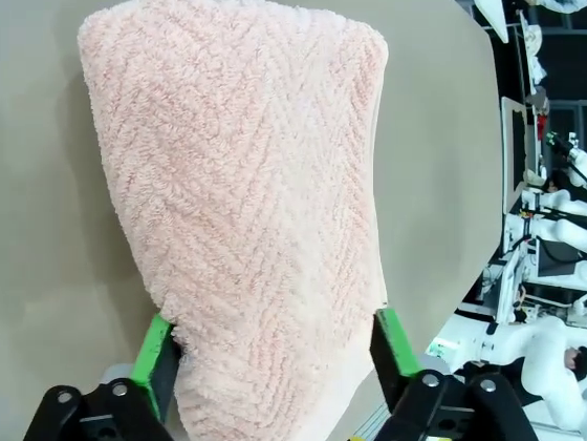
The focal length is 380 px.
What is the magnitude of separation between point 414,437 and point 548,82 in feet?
17.136

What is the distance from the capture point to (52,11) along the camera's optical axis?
13.5cm

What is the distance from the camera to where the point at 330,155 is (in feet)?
0.590

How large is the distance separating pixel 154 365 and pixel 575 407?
3.779ft

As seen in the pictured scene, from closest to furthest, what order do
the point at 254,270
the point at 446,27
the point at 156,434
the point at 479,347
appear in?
the point at 156,434, the point at 254,270, the point at 446,27, the point at 479,347

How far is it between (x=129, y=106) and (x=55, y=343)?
0.120 m

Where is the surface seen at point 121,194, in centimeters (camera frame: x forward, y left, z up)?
(13.6, 6.7, 1.0)

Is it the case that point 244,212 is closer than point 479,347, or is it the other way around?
point 244,212

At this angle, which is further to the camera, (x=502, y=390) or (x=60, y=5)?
(x=60, y=5)

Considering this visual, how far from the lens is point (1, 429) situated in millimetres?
126

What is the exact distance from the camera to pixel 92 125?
0.529 ft

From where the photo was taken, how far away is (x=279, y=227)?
0.525 ft

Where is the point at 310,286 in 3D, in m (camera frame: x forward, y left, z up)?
(0.174, -0.008, -0.030)

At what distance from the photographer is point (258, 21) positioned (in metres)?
0.151

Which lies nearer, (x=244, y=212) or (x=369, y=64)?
(x=244, y=212)

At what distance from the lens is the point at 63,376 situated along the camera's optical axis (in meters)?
0.156

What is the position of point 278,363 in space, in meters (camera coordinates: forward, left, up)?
(0.165, 0.007, -0.065)

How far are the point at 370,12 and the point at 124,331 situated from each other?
0.369 metres

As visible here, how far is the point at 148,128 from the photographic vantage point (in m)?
0.133

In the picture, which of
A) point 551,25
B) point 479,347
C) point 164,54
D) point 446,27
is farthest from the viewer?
point 551,25

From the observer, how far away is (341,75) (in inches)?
7.11

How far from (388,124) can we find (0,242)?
1.197 feet

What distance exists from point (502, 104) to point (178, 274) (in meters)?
1.923
